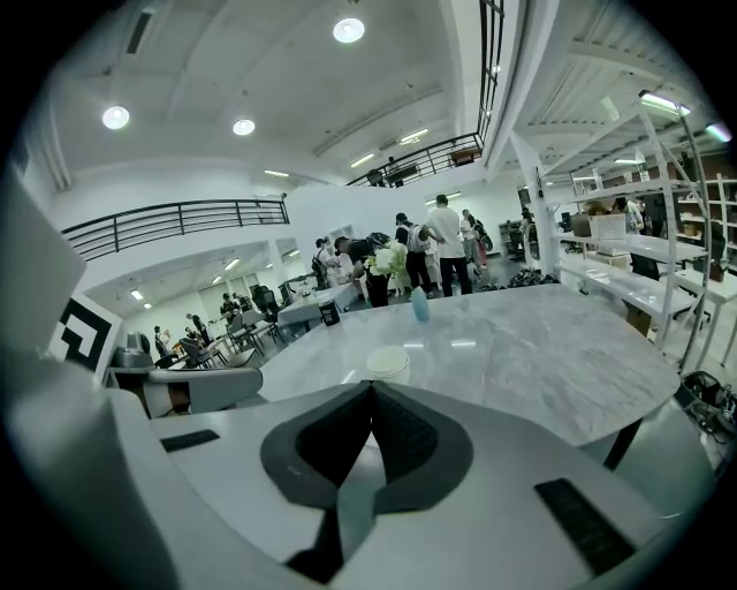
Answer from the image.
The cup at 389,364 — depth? ~28.0 cm
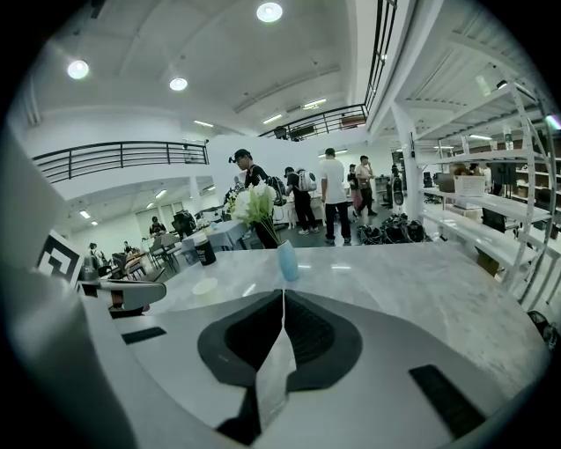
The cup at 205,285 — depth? ~31.2 cm
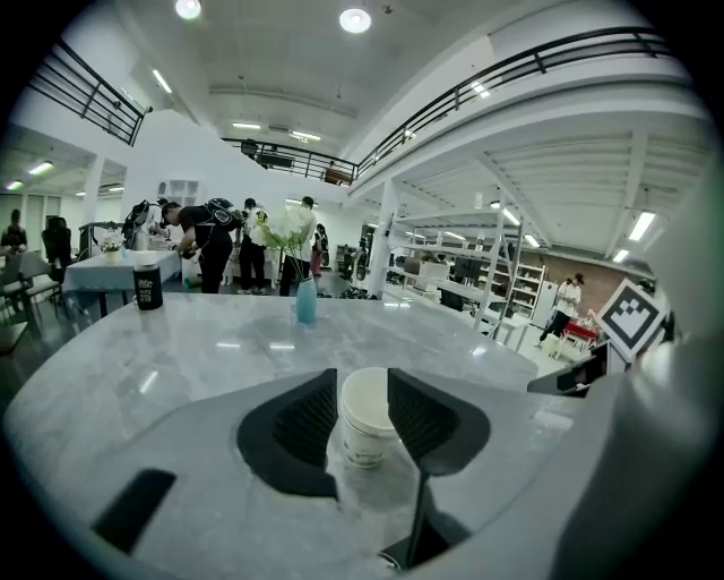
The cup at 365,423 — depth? ~10.9 cm
